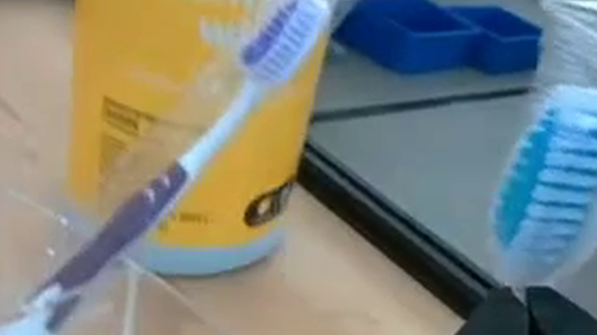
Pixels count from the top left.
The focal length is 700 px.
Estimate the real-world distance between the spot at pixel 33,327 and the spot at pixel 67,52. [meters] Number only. 0.345
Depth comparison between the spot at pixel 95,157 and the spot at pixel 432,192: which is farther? spot at pixel 432,192
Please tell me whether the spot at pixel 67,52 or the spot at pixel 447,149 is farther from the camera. spot at pixel 447,149
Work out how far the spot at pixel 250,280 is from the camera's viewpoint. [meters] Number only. 0.349
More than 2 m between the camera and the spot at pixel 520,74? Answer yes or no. Yes.
